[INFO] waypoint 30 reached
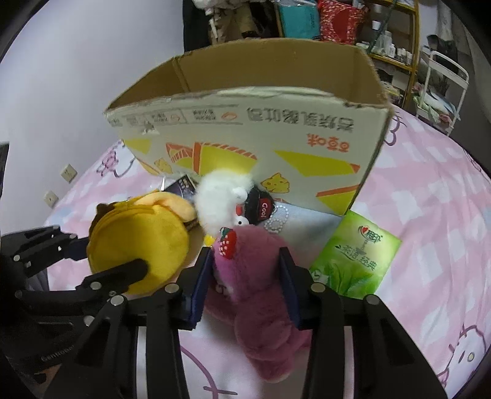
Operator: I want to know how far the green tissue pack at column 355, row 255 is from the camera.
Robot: From where the picture was taken, the green tissue pack at column 355, row 255 is about 4.3 inches away.
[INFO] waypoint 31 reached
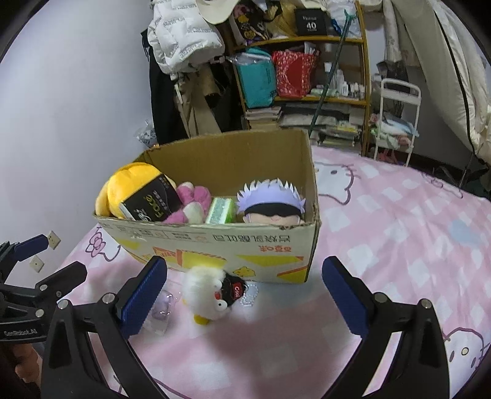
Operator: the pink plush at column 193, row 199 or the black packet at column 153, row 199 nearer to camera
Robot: In the comparison between the pink plush at column 193, row 199 and the black packet at column 153, row 199, the closer to the camera is the black packet.
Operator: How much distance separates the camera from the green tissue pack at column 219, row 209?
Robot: In this image, the depth of the green tissue pack at column 219, row 209 is roughly 8.4 inches.
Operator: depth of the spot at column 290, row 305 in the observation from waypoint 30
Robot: The picture puts the spot at column 290, row 305 in the observation from waypoint 30 at a depth of 3.1 inches.
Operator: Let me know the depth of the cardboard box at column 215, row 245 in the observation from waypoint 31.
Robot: The cardboard box at column 215, row 245 in the observation from waypoint 31 has a depth from the camera of 5.8 inches.
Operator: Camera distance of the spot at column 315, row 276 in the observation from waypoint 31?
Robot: The estimated depth of the spot at column 315, row 276 in the observation from waypoint 31 from the camera is 7.6 inches.
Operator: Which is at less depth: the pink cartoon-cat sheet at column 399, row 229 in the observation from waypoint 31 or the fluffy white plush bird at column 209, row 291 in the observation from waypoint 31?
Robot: In the comparison between the pink cartoon-cat sheet at column 399, row 229 in the observation from waypoint 31 and the fluffy white plush bird at column 209, row 291 in the observation from waypoint 31, the closer to the camera is the fluffy white plush bird.
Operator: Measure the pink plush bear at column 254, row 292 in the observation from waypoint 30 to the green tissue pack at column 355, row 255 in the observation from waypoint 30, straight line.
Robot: The vector from the pink plush bear at column 254, row 292 in the observation from waypoint 30 to the green tissue pack at column 355, row 255 in the observation from waypoint 30 has a length of 2.9 inches.
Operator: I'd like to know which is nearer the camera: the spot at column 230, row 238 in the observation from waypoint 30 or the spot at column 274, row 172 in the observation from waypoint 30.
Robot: Between the spot at column 230, row 238 in the observation from waypoint 30 and the spot at column 274, row 172 in the observation from waypoint 30, the one more in the foreground is the spot at column 230, row 238 in the observation from waypoint 30.
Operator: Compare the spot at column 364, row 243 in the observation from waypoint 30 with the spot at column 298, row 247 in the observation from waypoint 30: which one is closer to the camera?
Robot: The spot at column 364, row 243 in the observation from waypoint 30 and the spot at column 298, row 247 in the observation from waypoint 30 differ in depth, and the closer of them is the spot at column 364, row 243 in the observation from waypoint 30.
